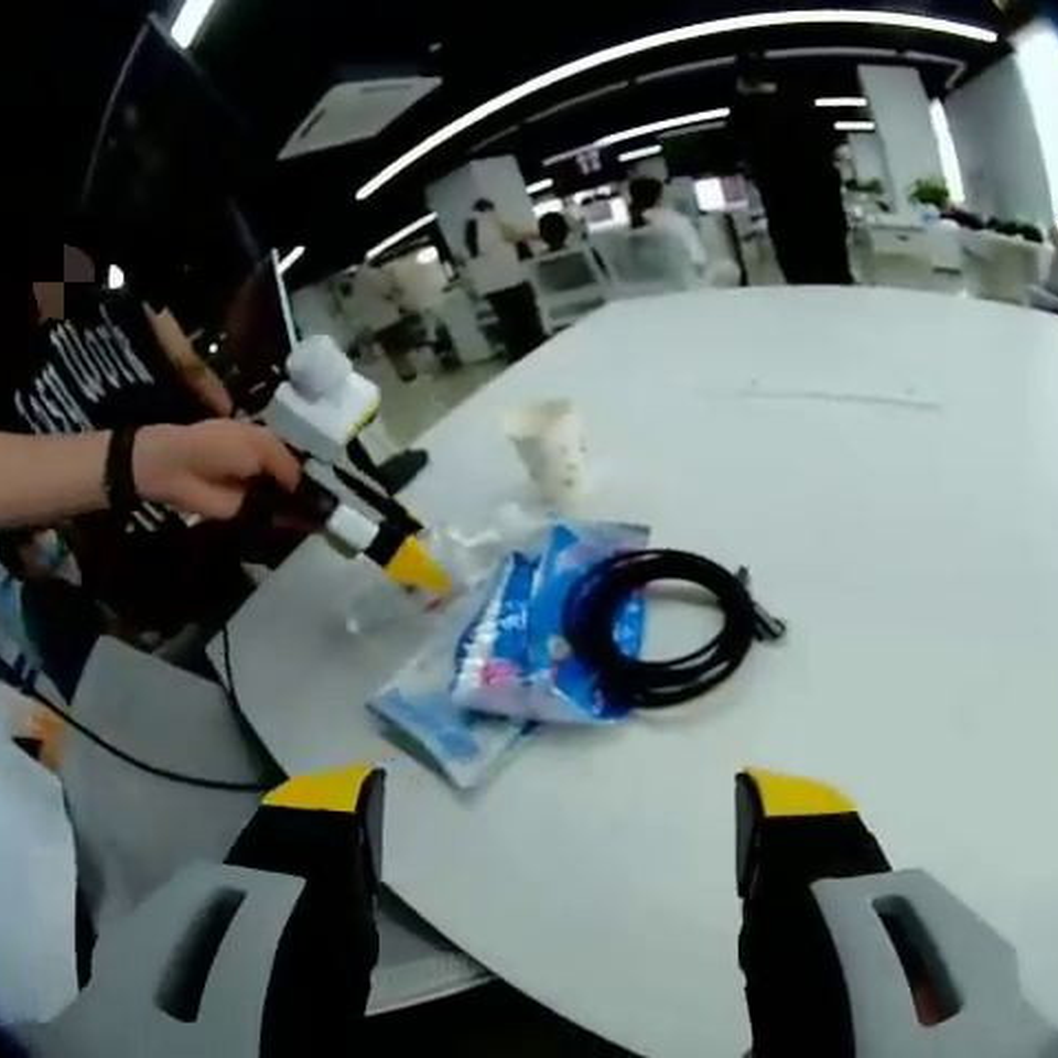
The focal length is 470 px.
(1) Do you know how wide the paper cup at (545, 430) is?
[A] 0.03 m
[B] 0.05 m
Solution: B
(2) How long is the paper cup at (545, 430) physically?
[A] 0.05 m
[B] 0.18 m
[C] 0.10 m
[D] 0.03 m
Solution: C
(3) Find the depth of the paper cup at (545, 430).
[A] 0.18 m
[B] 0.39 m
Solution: B
